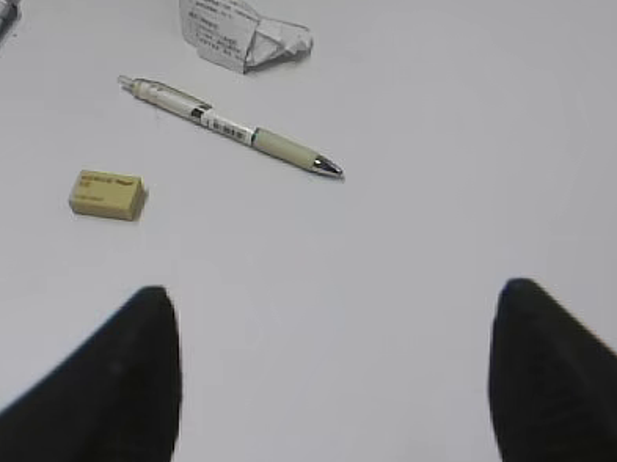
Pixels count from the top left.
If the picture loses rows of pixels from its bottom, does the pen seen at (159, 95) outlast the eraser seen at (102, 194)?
Yes

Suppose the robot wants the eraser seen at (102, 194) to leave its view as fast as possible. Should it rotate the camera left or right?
Right

